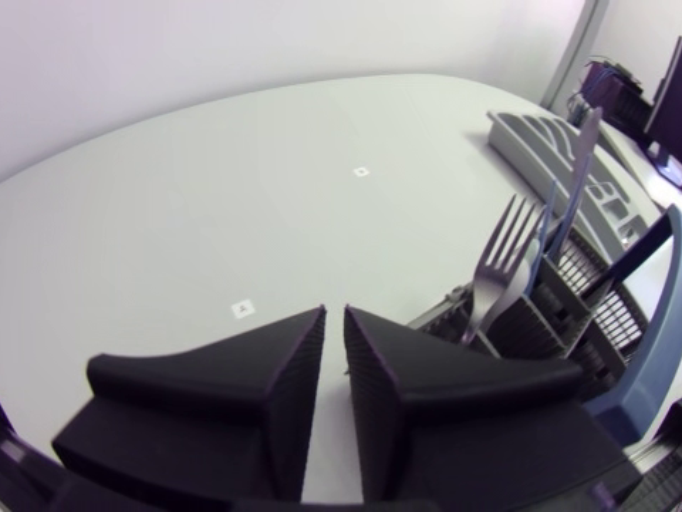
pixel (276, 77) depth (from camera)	51.5cm
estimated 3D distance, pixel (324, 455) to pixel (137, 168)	39.2cm
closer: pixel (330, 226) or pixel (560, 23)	Pixel (330, 226)
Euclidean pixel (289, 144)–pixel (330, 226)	15.5cm
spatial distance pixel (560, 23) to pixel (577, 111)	41.0cm
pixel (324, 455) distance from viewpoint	21.2cm
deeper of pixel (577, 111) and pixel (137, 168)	Pixel (577, 111)
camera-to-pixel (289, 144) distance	41.9cm
